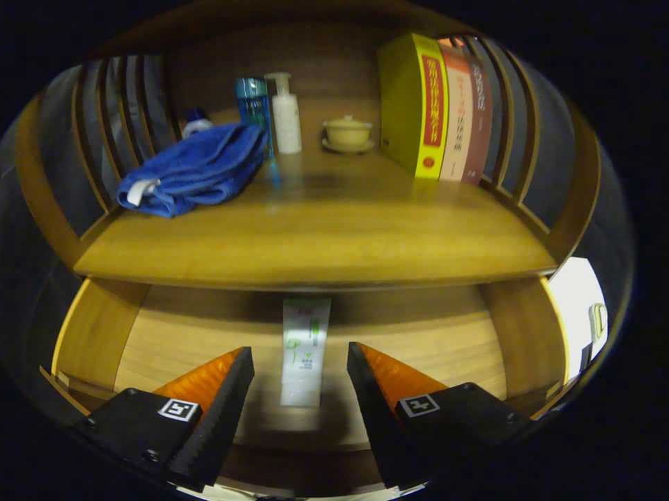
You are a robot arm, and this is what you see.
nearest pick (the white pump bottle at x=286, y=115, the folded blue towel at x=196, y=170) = the folded blue towel
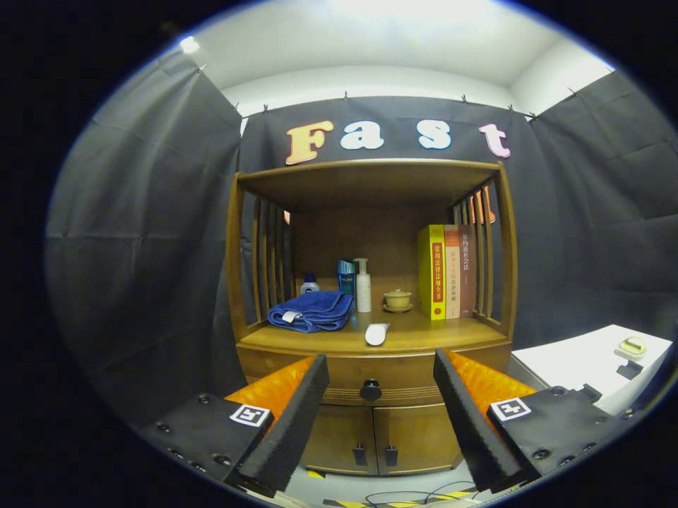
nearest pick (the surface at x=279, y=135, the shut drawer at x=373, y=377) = the shut drawer at x=373, y=377
